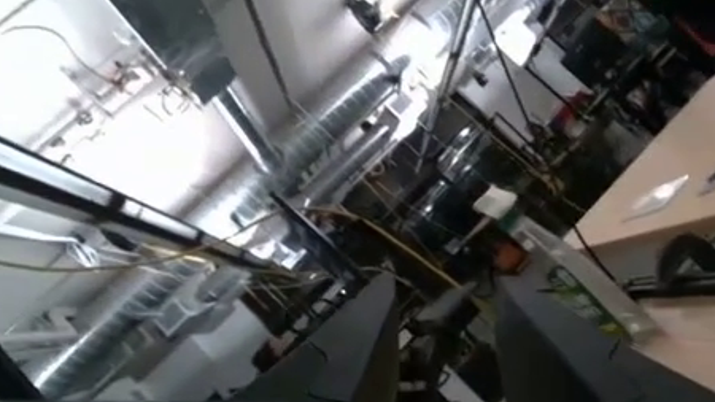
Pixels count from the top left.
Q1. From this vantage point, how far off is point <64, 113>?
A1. The camera is separated from point <64, 113> by 279.9 centimeters.

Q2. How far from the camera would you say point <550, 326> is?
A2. Measured from the camera, point <550, 326> is 7.8 centimeters away.

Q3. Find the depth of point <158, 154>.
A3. Point <158, 154> has a depth from the camera of 358.5 centimeters.

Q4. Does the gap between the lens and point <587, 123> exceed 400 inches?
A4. nope

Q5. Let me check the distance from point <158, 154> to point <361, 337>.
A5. Measured in 3D, the distance from point <158, 154> to point <361, 337> is 376.8 centimeters.

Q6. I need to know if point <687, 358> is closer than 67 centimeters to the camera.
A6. yep

